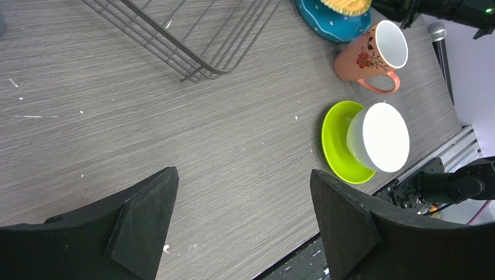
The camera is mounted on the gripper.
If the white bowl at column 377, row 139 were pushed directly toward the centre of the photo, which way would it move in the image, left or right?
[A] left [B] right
A
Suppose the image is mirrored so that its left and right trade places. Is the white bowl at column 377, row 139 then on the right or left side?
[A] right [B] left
B
